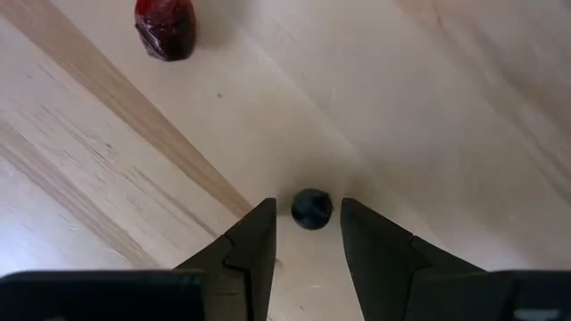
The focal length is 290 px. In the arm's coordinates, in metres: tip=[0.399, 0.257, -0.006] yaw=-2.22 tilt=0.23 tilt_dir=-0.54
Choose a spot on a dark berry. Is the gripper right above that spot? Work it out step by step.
Dark berry: pixel (312, 206)
Going straight down, the gripper lands at: (314, 213)
Gap right in the image: about 0.000 m
Gap up in the image: about 0.004 m
Image right, in the arm's axes = (cos(yaw), sin(yaw)) = (cos(-2.22), sin(-2.22)) = (-0.605, -0.797)
Image up, in the arm's axes = (-sin(yaw), cos(yaw)) = (0.797, -0.605)
Move = gap right * image right + gap up * image up = 0.000 * (-0.605, -0.797) + 0.004 * (0.797, -0.605) = (0.003, -0.002) m
Target = tip + move = (0.399, 0.257) + (0.003, -0.002) = (0.402, 0.255) m
Distance to move = sqrt(0.003^2 + (-0.002)^2) = 0.004 m
Lined up (within 0.02 m)? 0.004 < 0.02, so yes
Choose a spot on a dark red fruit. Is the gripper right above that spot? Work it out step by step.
Dark red fruit: pixel (165, 19)
Going straight down, the gripper lands at: (314, 213)
Gap right in the image: about -0.047 m
Gap up in the image: about 0.066 m
Image right, in the arm's axes = (cos(yaw), sin(yaw)) = (cos(-2.22), sin(-2.22)) = (-0.605, -0.797)
Image up, in the arm's axes = (-sin(yaw), cos(yaw)) = (0.797, -0.605)
Move = gap right * image right + gap up * image up = -0.047 * (-0.605, -0.797) + 0.066 * (0.797, -0.605) = (0.081, -0.002) m
Target = tip + move = (0.399, 0.257) + (0.081, -0.002) = (0.480, 0.255) m
Distance to move = sqrt(0.081^2 + (-0.002)^2) = 0.081 m
Lined up (within 0.02 m)? 0.081 >= 0.02, so no
